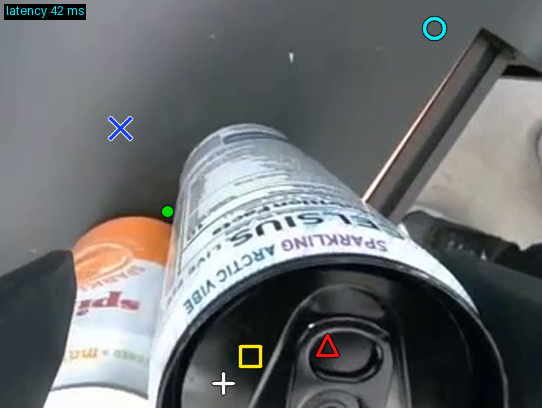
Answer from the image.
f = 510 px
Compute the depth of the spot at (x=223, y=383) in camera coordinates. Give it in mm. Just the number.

79

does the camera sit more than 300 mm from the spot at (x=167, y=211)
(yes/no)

no

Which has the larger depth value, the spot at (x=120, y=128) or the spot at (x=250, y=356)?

spot at (x=120, y=128)

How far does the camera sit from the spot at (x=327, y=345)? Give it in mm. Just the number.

78

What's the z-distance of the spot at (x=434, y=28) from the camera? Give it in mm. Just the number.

218

